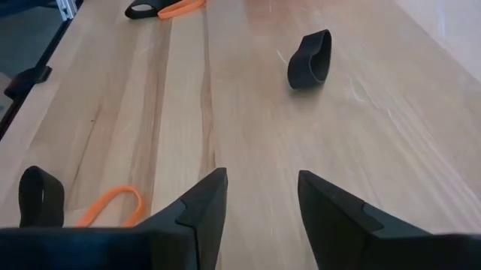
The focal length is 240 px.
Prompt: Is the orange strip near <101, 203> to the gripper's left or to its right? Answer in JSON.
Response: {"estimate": "left"}

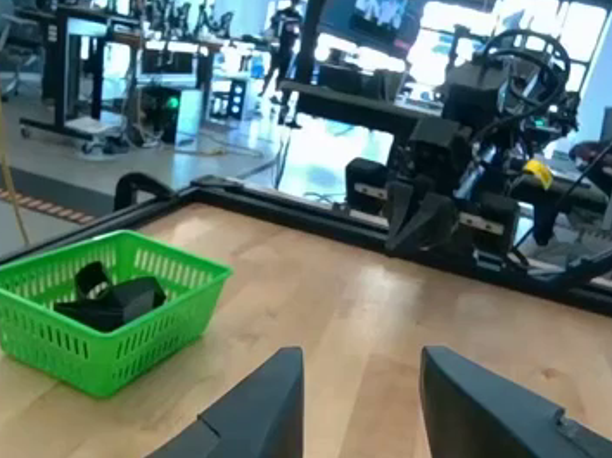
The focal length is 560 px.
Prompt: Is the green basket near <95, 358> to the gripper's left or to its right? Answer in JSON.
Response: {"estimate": "left"}

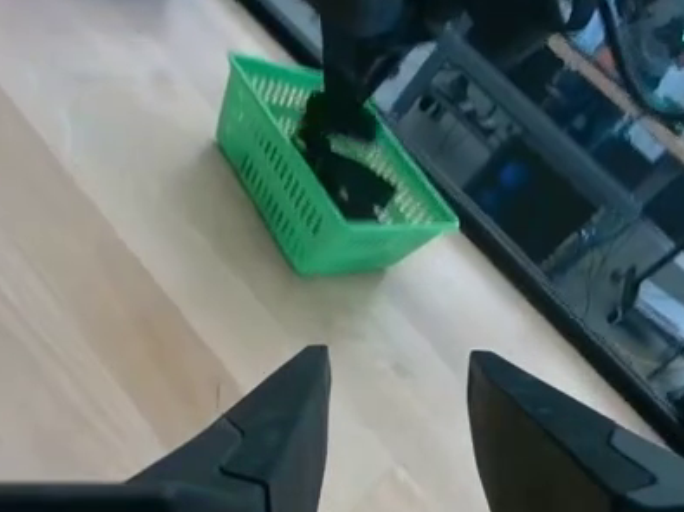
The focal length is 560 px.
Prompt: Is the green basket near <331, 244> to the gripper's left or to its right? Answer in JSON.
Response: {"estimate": "left"}

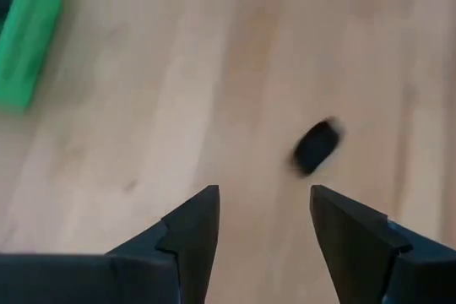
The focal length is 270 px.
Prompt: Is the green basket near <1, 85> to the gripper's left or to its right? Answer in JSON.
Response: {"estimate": "left"}

